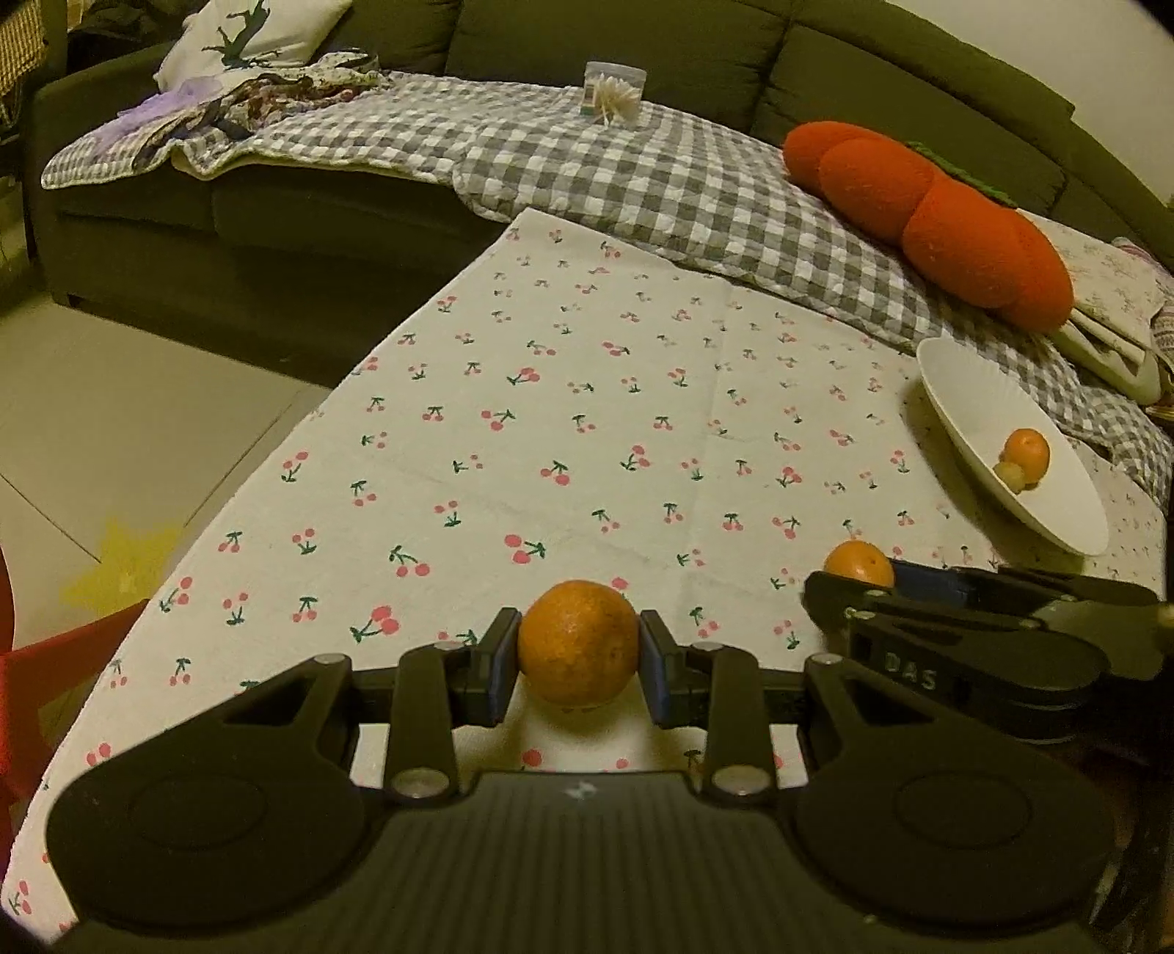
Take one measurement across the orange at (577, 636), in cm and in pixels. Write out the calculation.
Physical size ≈ 3.4 cm
Edges: (577, 580), (577, 707)
Apparent size = 707 - 580 = 127 px
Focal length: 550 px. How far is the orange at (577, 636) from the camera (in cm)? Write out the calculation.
Distance = focal length * physical size / apparent size = 550 * 3.4 / 127 = 14.7 cm
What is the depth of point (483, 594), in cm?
20.7
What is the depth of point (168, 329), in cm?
69.9
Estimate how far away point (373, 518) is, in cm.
21.9
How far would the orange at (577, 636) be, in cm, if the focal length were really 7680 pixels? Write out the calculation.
Distance = focal length * physical size / apparent size = 7680 * 3.4 / 127 = 205.6 cm
